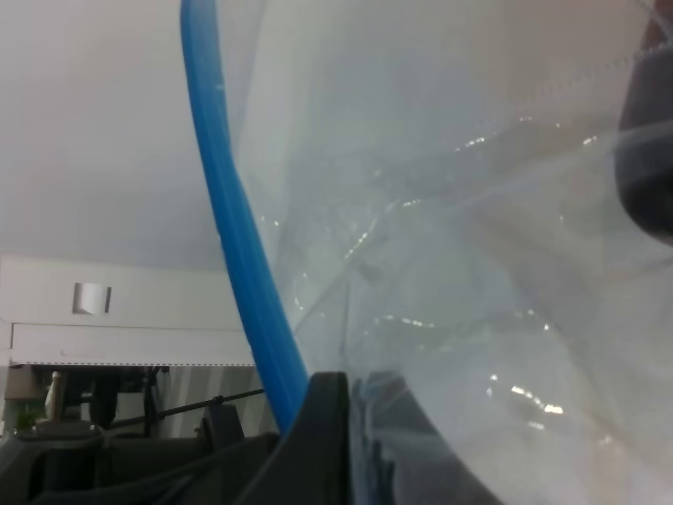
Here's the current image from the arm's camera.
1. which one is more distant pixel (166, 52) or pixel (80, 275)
Pixel (80, 275)
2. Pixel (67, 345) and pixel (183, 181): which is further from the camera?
Pixel (67, 345)
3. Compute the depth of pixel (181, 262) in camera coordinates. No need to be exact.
Roughly 984 mm
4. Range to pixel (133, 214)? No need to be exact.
Roughly 914 mm
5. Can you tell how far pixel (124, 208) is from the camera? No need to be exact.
Roughly 907 mm
